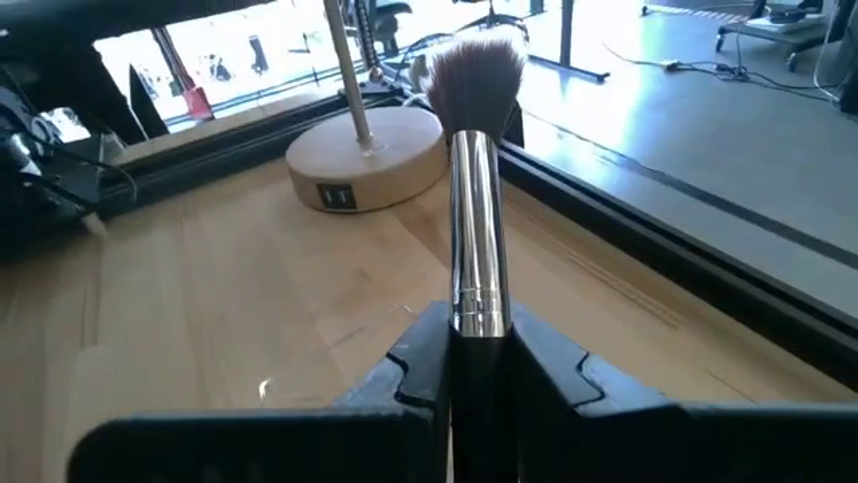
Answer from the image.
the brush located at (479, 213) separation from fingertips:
3 centimetres.
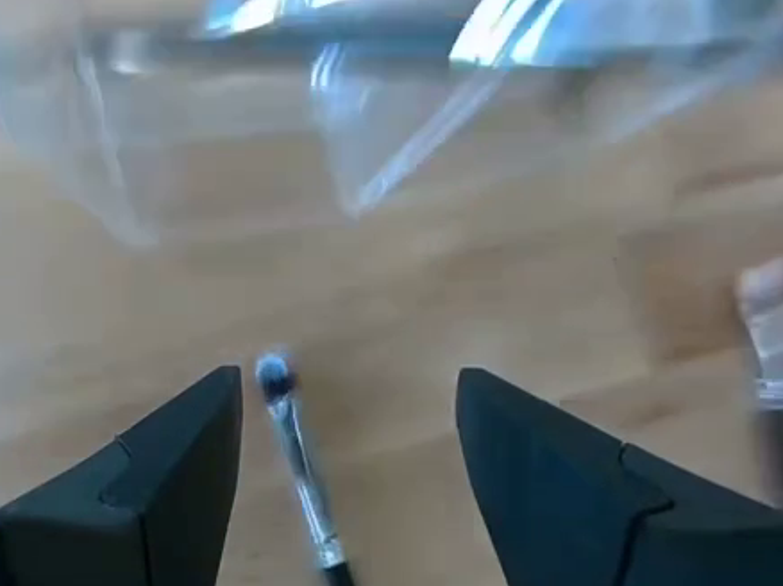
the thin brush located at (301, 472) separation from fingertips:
4 centimetres.
